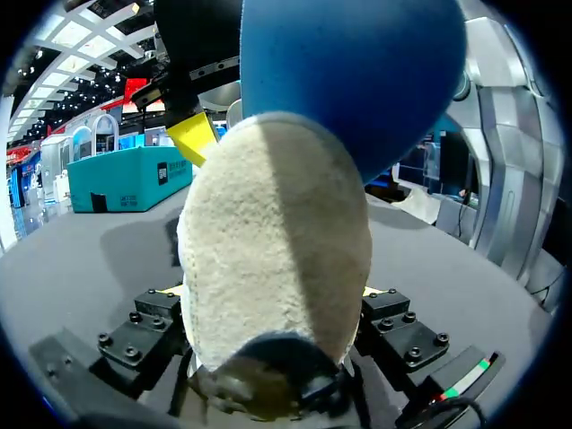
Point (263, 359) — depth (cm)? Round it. 3
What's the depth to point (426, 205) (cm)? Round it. 159
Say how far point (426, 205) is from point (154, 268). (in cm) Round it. 216
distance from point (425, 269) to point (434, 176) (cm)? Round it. 223
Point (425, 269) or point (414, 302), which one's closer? point (414, 302)
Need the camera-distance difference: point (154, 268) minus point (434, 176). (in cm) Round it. -152
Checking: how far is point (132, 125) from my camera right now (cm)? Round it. 382
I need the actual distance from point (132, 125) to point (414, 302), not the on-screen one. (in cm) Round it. 659
